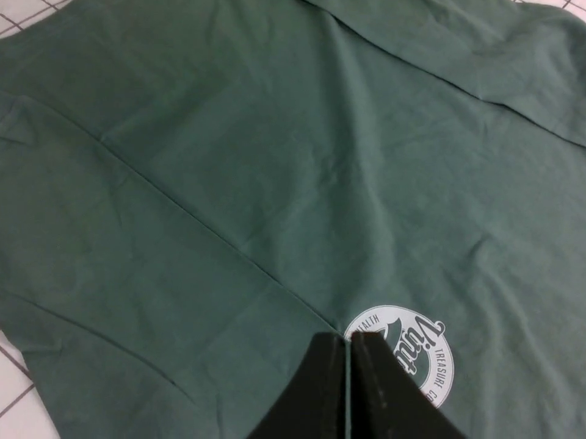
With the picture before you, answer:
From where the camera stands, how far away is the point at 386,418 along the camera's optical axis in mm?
80

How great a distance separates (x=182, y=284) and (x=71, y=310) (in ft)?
0.242

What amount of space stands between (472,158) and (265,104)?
0.186 m

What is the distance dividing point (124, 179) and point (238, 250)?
121 mm

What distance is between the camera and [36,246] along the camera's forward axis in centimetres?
42.7

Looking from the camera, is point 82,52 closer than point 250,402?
No

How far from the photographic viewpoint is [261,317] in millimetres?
382

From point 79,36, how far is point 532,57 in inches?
17.48

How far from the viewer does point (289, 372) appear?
1.191 feet

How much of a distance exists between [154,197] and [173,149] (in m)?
0.050

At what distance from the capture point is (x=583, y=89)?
0.519m

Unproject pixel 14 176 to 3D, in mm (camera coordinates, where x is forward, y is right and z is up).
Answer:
(465, -223, 34)

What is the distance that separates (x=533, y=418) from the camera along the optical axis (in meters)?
0.354

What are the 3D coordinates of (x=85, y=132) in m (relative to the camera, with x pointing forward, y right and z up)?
(0.487, -0.175, 0.074)

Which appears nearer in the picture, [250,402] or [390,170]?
[250,402]

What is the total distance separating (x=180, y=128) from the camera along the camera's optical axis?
479mm

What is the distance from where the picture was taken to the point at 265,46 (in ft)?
1.777

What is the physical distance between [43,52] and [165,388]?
36.5cm

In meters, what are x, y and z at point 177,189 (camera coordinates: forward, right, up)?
(0.445, -0.090, 0.023)

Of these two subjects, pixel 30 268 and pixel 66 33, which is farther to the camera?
pixel 66 33

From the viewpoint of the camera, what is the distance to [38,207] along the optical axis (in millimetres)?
448
